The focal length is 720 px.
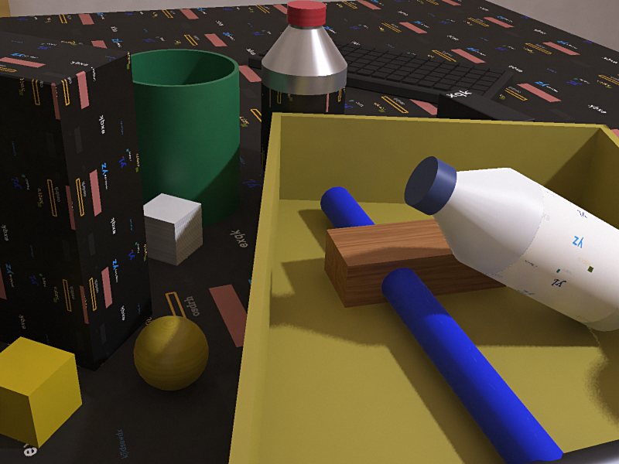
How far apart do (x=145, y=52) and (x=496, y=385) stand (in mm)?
364

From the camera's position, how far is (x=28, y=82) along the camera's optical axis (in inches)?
12.88

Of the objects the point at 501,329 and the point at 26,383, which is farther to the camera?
the point at 501,329

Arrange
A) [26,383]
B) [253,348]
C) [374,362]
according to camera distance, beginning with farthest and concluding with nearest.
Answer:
[374,362], [26,383], [253,348]

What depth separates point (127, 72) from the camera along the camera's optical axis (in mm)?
371

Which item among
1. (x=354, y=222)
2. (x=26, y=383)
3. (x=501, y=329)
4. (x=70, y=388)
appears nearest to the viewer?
(x=26, y=383)

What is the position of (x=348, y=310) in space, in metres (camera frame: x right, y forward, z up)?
(0.025, 0.460, -0.050)

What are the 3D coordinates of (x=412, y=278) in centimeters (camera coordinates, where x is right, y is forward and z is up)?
(6.4, 44.9, -2.9)

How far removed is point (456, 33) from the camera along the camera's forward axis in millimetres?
1094

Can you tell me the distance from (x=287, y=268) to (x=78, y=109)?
202 mm

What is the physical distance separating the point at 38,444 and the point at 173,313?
12.3 cm

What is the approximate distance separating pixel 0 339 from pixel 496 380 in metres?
0.281

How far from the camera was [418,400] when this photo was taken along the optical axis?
0.391 meters

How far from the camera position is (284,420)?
14.74 inches

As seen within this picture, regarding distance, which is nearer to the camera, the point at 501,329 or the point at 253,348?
the point at 253,348

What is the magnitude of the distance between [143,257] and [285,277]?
0.105 m

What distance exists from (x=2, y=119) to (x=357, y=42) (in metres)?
0.751

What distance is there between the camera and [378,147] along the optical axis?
0.567 metres

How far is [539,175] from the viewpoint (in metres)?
0.580

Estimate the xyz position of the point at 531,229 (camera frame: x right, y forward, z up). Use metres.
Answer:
(0.120, 0.390, 0.001)

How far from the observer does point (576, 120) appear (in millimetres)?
787

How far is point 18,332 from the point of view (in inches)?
16.29
